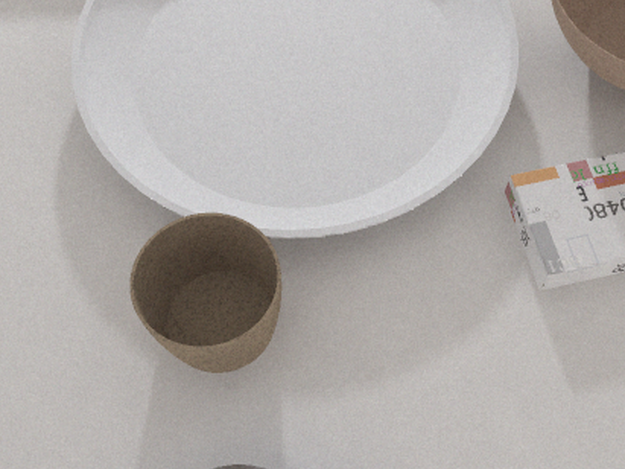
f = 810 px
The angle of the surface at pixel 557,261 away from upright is 90°.
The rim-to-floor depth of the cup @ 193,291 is 5.3 centimeters.
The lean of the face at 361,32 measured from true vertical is 90°.
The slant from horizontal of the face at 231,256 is 81°.
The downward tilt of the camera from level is 62°.
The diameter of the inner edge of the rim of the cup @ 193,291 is 7.1 centimeters.
